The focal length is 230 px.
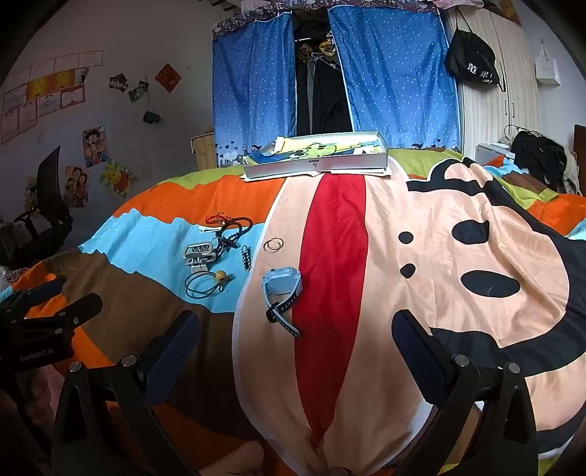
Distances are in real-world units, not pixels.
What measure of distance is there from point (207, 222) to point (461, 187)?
612 millimetres

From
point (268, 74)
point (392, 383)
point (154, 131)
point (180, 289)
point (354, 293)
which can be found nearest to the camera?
point (392, 383)

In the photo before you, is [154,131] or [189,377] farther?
[154,131]

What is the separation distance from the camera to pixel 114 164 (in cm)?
158.5

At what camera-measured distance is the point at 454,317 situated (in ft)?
0.729

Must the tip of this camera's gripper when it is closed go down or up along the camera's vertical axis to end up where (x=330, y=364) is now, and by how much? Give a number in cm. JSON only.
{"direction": "down", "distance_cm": 9.0}

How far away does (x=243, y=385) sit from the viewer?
195mm

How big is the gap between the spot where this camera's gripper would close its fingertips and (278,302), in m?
0.156

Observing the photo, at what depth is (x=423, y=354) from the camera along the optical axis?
72mm

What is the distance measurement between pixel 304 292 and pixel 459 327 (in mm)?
219

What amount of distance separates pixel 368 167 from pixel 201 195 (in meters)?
0.474

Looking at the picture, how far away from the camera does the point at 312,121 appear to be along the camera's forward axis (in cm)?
123.4

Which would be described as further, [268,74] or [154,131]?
[154,131]

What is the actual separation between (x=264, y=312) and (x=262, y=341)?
47 millimetres

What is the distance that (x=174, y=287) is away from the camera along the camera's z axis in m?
0.340

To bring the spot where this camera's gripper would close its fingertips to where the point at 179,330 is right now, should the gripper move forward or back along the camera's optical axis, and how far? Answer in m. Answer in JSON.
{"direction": "back", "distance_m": 0.045}

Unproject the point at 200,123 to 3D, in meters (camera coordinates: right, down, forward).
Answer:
(-1.241, -1.641, 2.483)

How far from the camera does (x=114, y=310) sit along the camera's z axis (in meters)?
0.272

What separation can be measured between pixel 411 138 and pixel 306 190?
1025 mm

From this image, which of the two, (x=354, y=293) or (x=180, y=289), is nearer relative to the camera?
(x=354, y=293)

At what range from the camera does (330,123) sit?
4.032ft

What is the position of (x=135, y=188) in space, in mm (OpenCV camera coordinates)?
(-1672, -617, 1880)

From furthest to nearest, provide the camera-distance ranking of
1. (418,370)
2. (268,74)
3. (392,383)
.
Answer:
(268,74) → (392,383) → (418,370)

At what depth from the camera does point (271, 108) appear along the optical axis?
1.238 meters

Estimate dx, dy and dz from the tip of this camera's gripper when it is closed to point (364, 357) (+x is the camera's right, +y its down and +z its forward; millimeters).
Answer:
(77, 85, 89)

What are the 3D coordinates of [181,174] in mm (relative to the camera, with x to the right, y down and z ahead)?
(-1390, -898, 2437)

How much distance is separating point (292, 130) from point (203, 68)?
2106 mm
